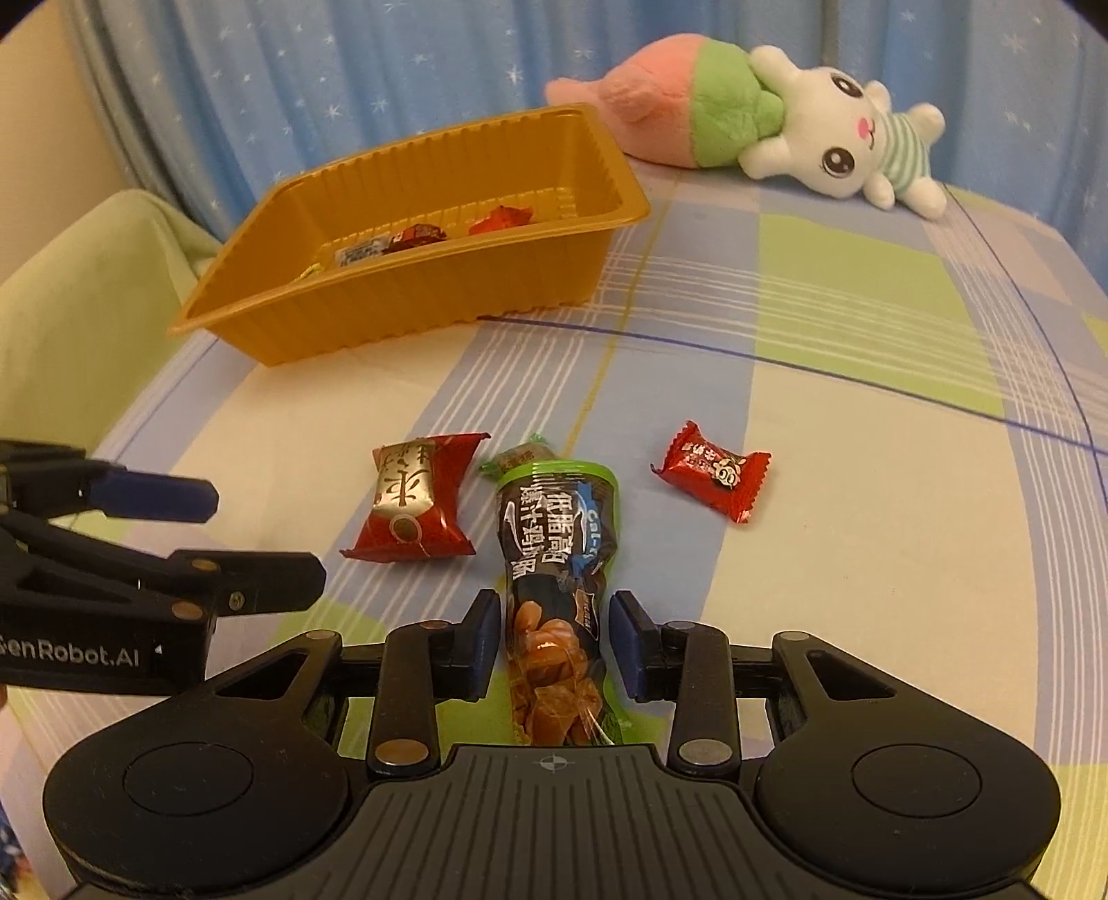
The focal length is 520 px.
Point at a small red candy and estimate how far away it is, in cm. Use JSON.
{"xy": [725, 479], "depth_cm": 18.5}
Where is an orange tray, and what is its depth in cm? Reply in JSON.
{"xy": [552, 160], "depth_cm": 35.4}
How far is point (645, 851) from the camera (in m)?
0.041
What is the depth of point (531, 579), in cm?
14.4
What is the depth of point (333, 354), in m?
0.292
